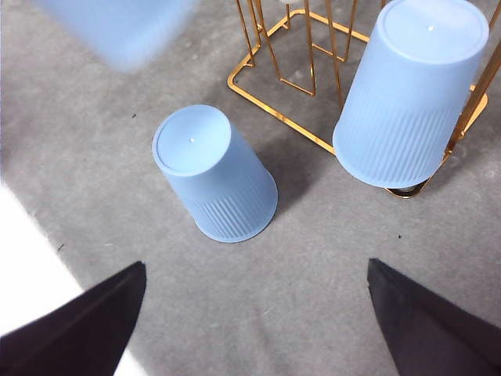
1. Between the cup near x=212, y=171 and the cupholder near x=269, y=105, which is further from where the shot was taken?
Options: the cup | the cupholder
the cupholder
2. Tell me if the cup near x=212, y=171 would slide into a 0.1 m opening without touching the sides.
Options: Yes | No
Yes
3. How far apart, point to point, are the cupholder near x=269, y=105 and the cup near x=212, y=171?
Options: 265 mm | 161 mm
161 mm
